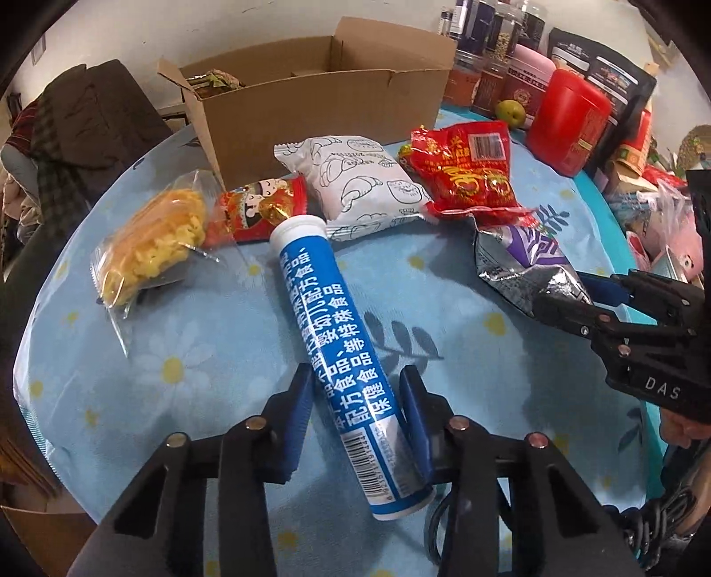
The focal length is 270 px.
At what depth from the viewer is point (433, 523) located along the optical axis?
0.09 m

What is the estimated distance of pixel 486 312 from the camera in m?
0.15

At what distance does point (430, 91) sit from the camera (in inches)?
7.79

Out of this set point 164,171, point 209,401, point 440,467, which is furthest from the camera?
point 164,171

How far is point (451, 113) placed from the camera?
1.014 feet

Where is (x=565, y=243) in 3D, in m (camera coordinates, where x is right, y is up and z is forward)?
(0.197, 0.053, 0.196)

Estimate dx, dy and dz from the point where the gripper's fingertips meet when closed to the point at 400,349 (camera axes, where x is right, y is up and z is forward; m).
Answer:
(0.024, 0.009, 0.008)

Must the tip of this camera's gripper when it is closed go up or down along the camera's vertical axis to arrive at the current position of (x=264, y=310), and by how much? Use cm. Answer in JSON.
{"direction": "up", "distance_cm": 2.9}

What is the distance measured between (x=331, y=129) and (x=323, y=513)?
249 mm

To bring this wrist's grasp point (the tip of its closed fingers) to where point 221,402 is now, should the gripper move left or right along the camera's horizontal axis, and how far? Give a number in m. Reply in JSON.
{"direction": "left", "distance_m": 0.065}

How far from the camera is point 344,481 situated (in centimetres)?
10.4

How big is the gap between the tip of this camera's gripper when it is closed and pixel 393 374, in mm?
19

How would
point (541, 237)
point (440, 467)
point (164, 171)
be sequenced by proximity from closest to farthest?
point (440, 467) → point (541, 237) → point (164, 171)

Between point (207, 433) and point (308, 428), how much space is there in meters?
0.05

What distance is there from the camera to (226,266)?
153mm

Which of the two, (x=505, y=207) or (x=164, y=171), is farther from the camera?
(x=164, y=171)

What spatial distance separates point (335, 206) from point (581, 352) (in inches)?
7.68

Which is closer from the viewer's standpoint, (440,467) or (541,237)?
(440,467)

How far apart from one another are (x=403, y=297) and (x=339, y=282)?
4.6 centimetres

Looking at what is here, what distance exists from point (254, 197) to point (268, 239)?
29 millimetres

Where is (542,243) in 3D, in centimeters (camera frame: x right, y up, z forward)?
(11.4, 3.4, 13.5)

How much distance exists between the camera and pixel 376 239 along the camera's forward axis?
0.17 metres

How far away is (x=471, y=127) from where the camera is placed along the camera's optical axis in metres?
0.16

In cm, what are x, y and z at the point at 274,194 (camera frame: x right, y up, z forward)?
(-5.0, 6.6, 15.7)

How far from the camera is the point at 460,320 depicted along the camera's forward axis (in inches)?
5.86

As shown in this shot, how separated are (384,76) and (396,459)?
0.24 meters

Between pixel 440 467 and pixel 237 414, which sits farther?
pixel 237 414
